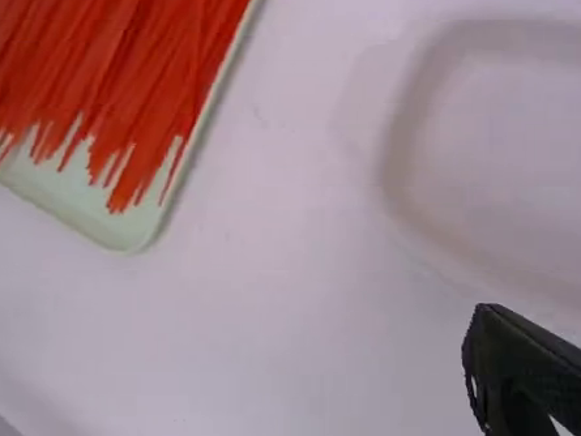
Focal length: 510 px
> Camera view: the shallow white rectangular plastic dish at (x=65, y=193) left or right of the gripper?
Left
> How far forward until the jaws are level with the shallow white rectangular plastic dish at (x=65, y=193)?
Approximately 10 inches
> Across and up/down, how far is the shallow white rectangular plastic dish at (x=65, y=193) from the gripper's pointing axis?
5 inches to the left and 5 inches down
